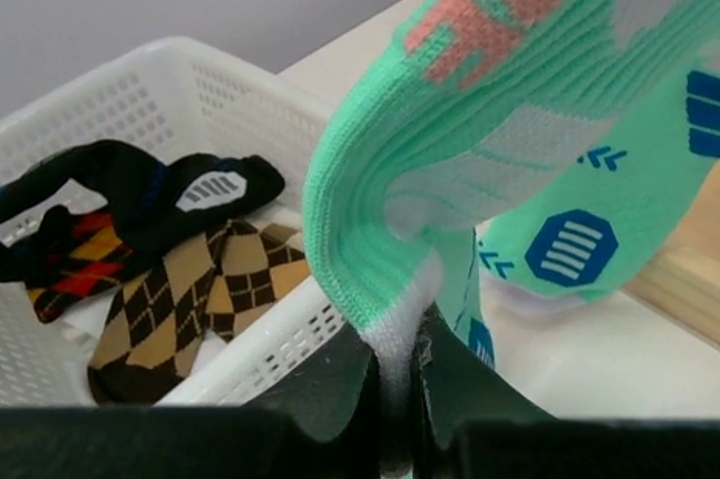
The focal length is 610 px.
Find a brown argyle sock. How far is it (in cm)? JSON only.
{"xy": [223, 277], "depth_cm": 41.9}
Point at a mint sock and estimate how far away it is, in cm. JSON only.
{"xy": [570, 246], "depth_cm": 32.3}
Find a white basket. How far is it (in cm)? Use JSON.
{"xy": [175, 99], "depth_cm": 54.0}
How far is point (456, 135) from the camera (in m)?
0.10
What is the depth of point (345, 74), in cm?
63.3
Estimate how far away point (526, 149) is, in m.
0.11
